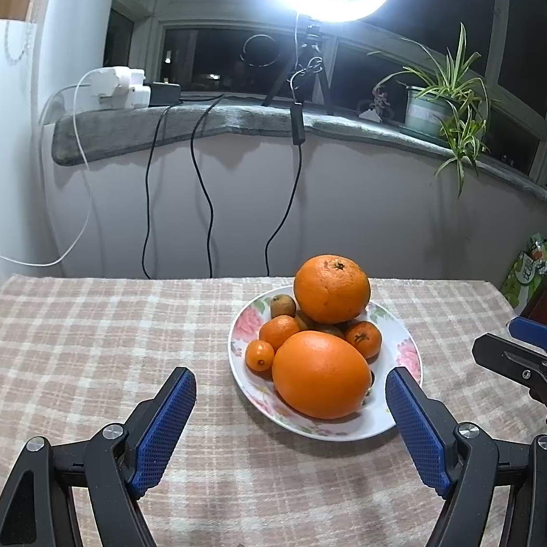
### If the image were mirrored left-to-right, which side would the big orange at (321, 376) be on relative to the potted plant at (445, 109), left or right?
right

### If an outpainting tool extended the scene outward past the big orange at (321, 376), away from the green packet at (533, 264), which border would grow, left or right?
left

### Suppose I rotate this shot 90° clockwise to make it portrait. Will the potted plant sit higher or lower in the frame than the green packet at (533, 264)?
higher

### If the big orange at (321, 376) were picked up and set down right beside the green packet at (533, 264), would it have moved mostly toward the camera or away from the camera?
away from the camera

